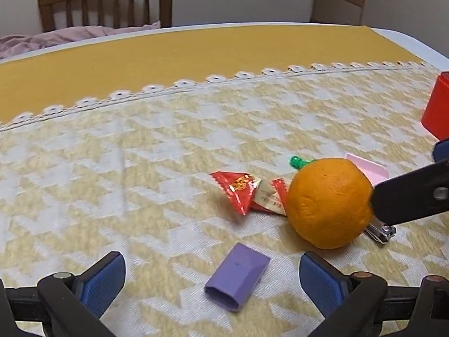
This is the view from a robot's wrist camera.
Query: the depth at the orange, in centimeters? Round it.
Result: 17 centimeters
Query: Before I go further, how long is the small purple block, in centimeters? Round it.
Result: 4 centimeters
